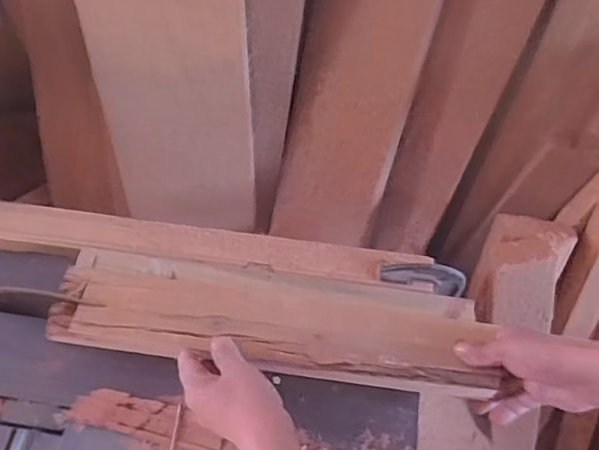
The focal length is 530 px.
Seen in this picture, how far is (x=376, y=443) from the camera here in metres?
0.556

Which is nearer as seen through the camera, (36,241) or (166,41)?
(36,241)

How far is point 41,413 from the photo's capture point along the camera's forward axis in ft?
1.926

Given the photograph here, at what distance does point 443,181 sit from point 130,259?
46.3 centimetres

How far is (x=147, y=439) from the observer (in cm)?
56.2

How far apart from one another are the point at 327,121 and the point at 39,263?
1.443ft

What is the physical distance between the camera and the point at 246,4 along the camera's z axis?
2.301 feet

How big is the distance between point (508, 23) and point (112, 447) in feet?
2.205

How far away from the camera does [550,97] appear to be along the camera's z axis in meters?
0.704

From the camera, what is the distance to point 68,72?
91.6 centimetres

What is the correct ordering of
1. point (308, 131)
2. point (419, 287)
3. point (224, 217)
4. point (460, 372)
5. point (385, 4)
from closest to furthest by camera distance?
point (460, 372)
point (419, 287)
point (385, 4)
point (308, 131)
point (224, 217)

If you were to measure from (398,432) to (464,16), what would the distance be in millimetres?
495

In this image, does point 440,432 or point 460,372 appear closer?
point 460,372

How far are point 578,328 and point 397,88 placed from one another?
0.446 m

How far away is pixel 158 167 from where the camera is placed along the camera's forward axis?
2.918 feet

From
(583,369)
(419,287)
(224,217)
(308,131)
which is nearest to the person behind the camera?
(583,369)

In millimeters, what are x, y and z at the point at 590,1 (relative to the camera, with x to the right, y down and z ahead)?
(340, -261, 617)

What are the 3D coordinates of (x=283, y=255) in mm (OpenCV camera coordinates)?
(-19, 36, 624)

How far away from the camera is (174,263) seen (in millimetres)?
620

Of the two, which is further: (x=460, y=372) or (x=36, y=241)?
(x=36, y=241)

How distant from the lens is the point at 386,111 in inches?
28.95

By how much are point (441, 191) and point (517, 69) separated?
0.200m

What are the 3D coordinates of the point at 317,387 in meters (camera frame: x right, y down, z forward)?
(0.021, 0.180, 0.586)
